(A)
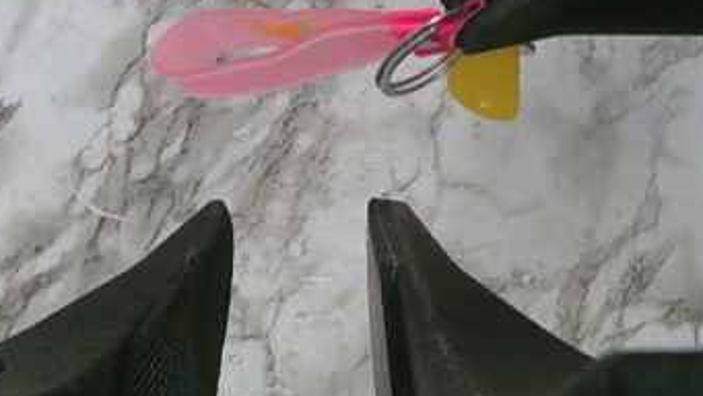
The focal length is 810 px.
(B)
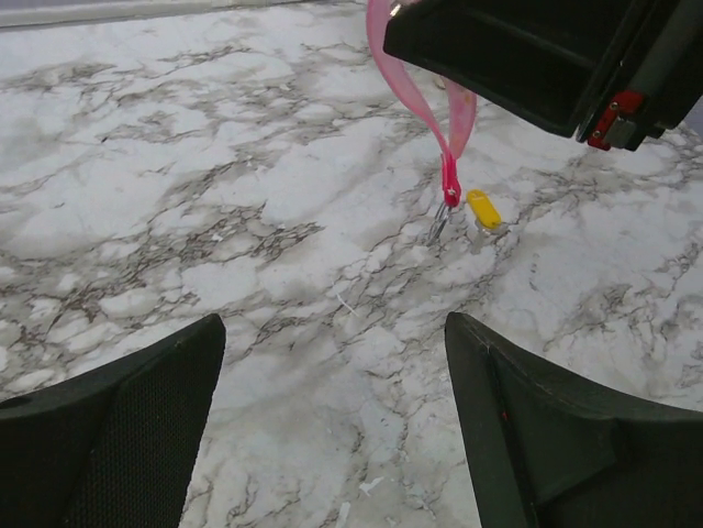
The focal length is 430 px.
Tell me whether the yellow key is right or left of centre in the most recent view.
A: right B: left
A
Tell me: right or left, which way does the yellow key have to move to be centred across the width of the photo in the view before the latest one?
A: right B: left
B
